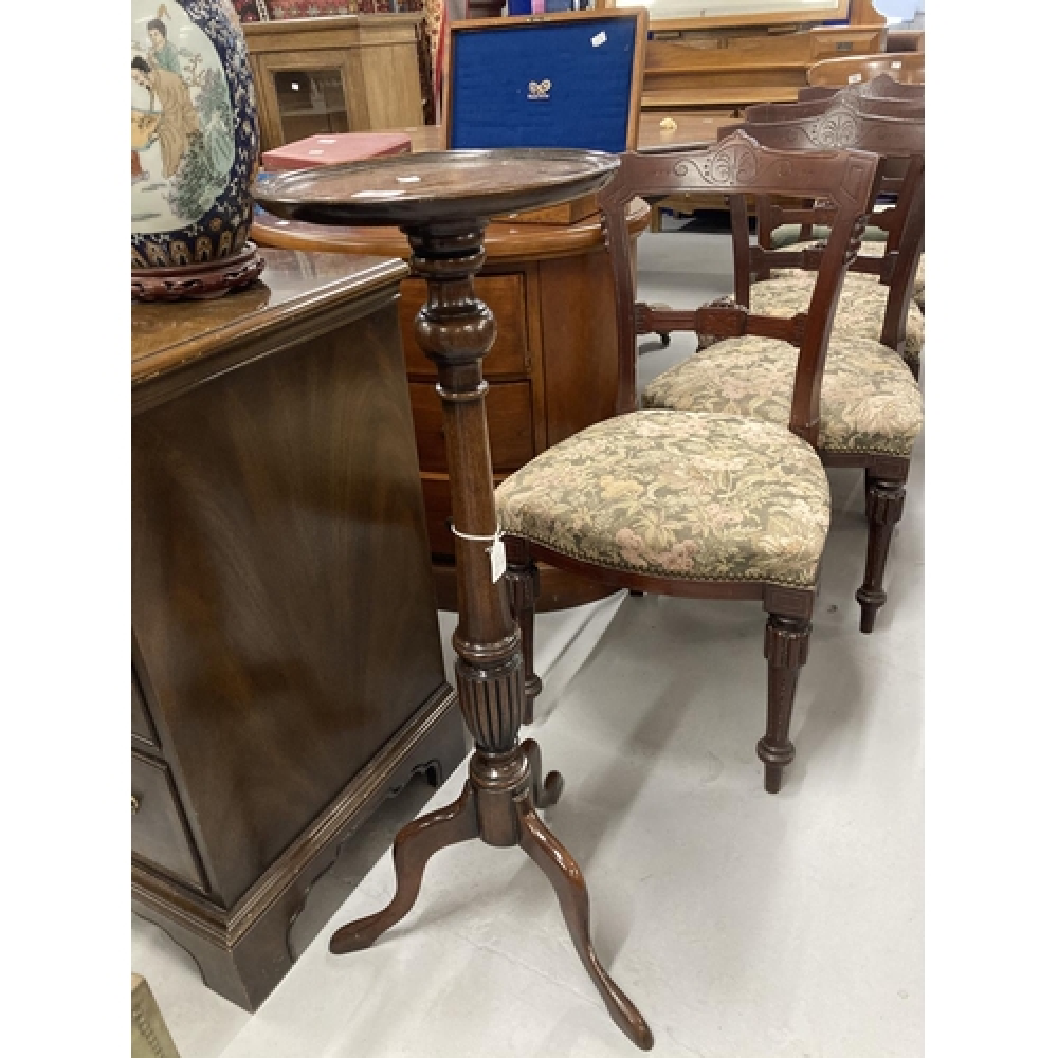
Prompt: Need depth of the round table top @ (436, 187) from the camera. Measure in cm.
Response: 108.5

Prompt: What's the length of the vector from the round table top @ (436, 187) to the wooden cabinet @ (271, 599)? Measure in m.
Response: 0.477

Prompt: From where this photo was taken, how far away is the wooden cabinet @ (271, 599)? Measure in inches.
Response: 53.1

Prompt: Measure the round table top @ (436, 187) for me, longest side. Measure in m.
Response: 0.298

